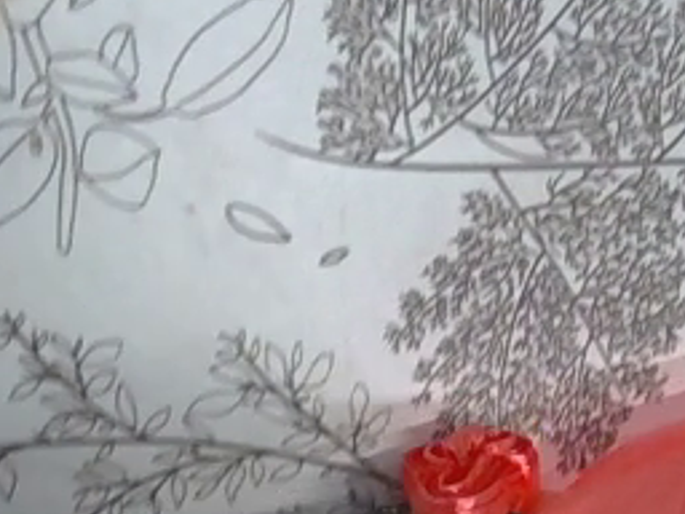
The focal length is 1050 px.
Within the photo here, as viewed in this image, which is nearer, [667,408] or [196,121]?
[196,121]

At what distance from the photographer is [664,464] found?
16.9 centimetres

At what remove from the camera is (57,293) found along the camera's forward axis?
5.02 inches

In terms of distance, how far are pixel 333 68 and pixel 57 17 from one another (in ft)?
0.108

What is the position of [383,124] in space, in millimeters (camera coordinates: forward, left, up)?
(141, -6, 17)

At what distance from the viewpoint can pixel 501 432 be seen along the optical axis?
0.508 ft

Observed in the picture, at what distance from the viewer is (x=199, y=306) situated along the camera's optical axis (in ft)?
0.442

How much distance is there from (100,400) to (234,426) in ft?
0.058

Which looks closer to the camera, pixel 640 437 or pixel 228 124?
pixel 228 124

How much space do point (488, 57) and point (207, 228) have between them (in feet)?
0.148

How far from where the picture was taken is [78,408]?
13.0 centimetres

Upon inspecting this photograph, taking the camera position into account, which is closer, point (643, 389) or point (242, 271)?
point (242, 271)

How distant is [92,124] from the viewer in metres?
0.127

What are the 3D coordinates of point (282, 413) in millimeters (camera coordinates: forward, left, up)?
(141, 8, -21)

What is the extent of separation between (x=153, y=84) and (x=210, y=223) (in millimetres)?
17

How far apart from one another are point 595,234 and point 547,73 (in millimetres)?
25

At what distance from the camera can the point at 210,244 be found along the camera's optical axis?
0.134m

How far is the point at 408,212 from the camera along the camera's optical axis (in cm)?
14.4

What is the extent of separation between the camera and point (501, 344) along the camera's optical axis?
6.03 inches

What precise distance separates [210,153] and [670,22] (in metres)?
0.073

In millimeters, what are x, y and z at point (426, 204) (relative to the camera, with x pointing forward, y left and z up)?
(145, -12, 7)
